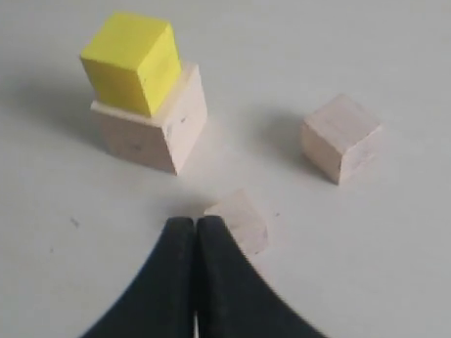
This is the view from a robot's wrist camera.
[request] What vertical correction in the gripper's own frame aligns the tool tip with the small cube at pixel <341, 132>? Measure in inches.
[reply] Move 3 inches down.
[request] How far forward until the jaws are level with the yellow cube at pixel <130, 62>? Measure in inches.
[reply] Around 11 inches forward.
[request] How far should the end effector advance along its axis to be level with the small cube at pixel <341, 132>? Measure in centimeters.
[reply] Close to 29 centimeters.
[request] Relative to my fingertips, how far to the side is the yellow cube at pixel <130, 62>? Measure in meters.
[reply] 0.05 meters to the left, roughly.
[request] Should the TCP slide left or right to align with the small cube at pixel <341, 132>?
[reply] Right.
